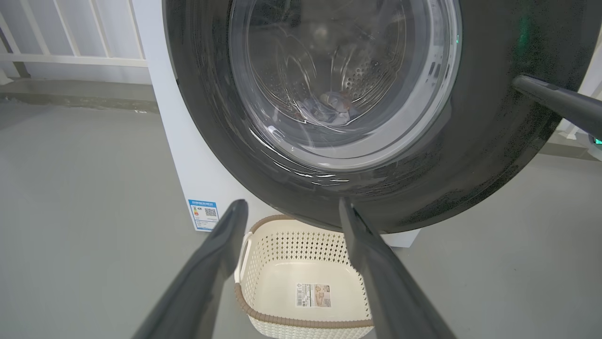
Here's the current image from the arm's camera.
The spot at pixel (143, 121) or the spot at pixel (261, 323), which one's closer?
the spot at pixel (261, 323)
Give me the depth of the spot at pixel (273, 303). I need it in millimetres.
484 mm
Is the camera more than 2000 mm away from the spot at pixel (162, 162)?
no
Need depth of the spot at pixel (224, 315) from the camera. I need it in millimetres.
452 mm
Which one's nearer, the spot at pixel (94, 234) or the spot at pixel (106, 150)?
the spot at pixel (94, 234)
